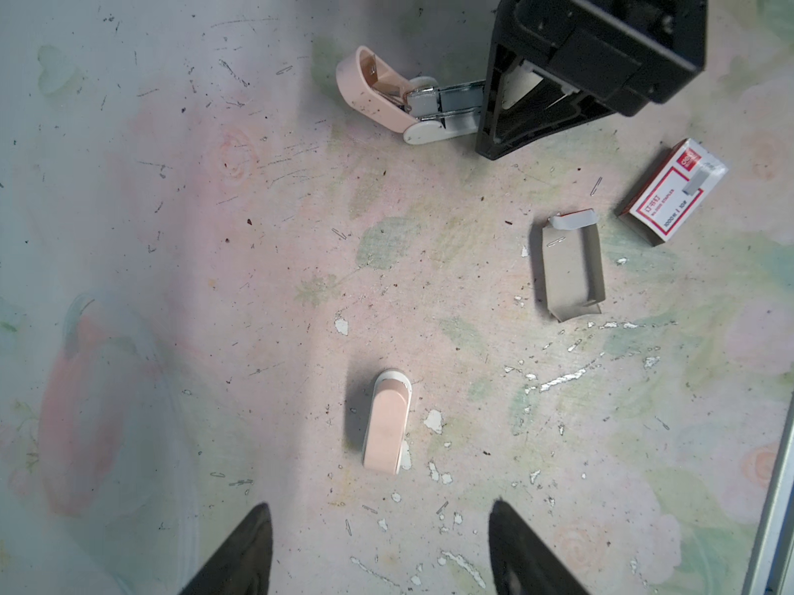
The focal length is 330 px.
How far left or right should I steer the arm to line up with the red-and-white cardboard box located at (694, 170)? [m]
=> 0.195 m to the right
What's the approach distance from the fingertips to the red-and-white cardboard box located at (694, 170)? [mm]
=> 158 mm
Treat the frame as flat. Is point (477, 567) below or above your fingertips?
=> below
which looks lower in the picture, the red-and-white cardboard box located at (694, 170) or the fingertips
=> the fingertips
